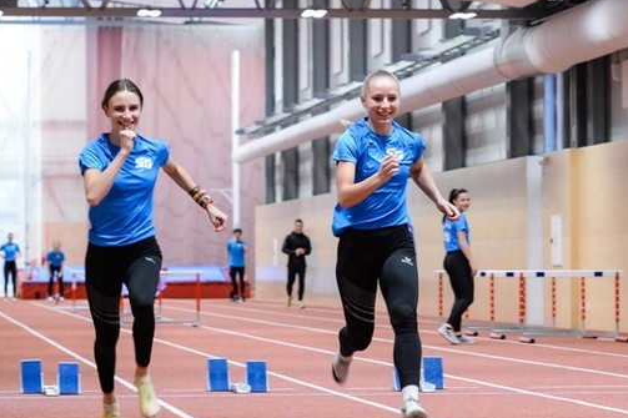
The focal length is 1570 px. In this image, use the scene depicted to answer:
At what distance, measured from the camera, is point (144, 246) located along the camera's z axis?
8.35 m

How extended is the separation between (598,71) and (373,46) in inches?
527

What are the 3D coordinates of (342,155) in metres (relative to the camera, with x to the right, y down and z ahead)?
(0.15, -0.28, 8.22)

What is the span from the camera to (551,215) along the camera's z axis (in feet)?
83.8

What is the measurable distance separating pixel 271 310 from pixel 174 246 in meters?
18.4

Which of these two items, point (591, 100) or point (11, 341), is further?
point (591, 100)

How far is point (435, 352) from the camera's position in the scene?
1765 centimetres

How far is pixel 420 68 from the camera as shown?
3267 centimetres

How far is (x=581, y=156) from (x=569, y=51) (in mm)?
2052

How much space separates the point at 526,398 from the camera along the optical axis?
37.6 ft

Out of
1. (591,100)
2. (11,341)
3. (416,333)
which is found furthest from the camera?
(591,100)

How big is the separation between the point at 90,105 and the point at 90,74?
105 cm

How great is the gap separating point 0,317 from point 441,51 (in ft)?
32.2

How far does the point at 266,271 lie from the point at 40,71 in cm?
1117

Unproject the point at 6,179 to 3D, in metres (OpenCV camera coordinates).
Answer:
(-10.01, -0.98, 51.54)

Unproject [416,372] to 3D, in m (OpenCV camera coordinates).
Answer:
(0.52, 0.83, 7.94)

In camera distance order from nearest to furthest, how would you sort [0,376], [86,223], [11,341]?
1. [0,376]
2. [11,341]
3. [86,223]

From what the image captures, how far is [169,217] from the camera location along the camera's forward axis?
52633 mm

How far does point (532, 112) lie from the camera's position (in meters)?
28.3

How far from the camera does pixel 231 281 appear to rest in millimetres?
44918

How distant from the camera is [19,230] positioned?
5144 centimetres

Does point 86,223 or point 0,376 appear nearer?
point 0,376

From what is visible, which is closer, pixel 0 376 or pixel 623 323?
pixel 0 376
